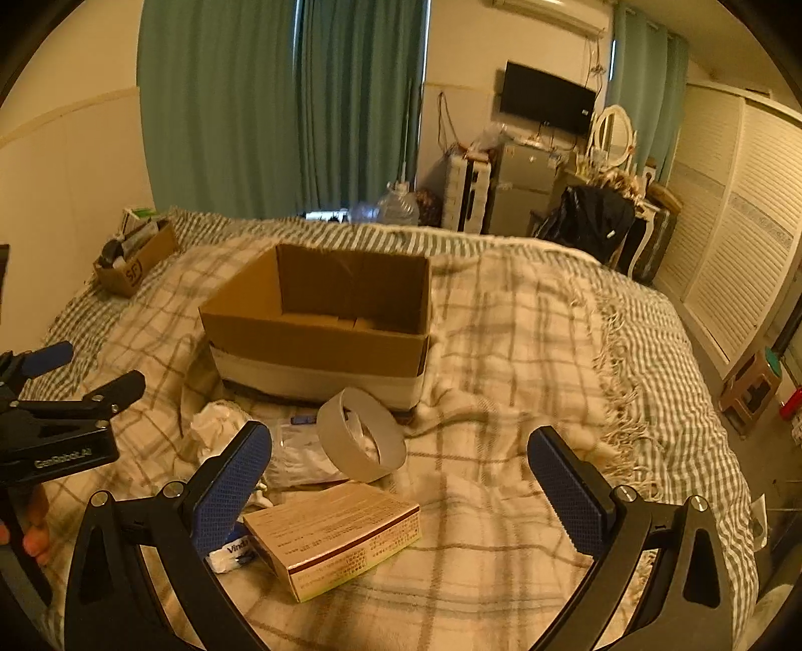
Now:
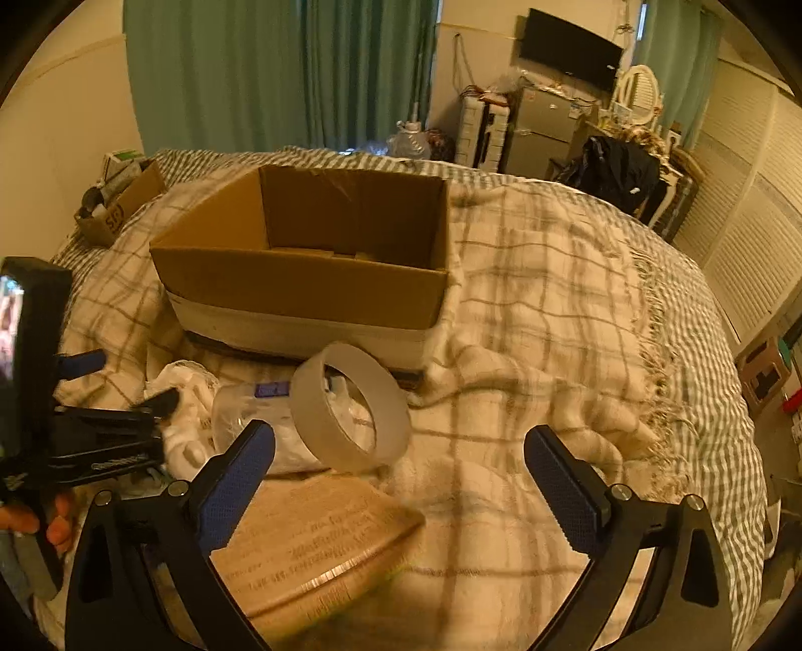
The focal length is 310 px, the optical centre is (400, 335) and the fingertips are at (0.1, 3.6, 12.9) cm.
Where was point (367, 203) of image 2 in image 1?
[366, 277]
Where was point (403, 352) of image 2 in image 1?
[398, 394]
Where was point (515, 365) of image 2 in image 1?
[486, 402]
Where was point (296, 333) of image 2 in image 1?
[314, 381]
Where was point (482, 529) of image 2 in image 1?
[463, 518]
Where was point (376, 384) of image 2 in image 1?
[378, 419]
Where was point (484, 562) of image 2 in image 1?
[465, 540]
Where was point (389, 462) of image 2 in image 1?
[391, 474]
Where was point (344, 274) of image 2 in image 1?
[350, 338]
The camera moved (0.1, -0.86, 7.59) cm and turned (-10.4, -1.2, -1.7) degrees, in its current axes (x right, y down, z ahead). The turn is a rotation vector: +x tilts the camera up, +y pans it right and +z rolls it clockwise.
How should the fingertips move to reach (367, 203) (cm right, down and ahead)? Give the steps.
In image 1: (366, 277)
Lens distortion: too large to triangulate
Depth ≈ 31.5 cm
Right of the camera ≈ -3.6 cm
Down from the camera ≈ -14.5 cm
From the fingertips = (right, down, depth) - fingertips = (-3.6, -14.5, 31.5) - (0.1, 3.6, 12.9) = (-3.7, -18.1, 18.6) cm
Between the fingers? no
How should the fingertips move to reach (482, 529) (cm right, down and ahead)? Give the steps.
In image 1: (463, 518)
Lens distortion: large, but it mostly cancels out here
Corrected for the turn = (463, 518) rotated by (10.4, 1.2, 1.7) degrees = (460, 451)
Disparity in y = 451 - 529 = -78 px
Pixels from centre = 451 - 335 = 116 px
Depth = (focal length · move down - pixels from centre · move ahead) / disparity = (310 · (-0.86) - 116 · 7.59) / (-78) = (-266.6 - 880.44) / (-78) = -1147.04 / (-78) = 14.7 cm
Right of the camera ≈ 4.7 cm
Down from the camera ≈ 11.1 cm
From the fingertips = (right, down, depth) - fingertips = (4.7, 11.1, 14.7) - (0.1, 3.6, 12.9) = (4.6, 7.5, 1.8) cm
Between the fingers? no
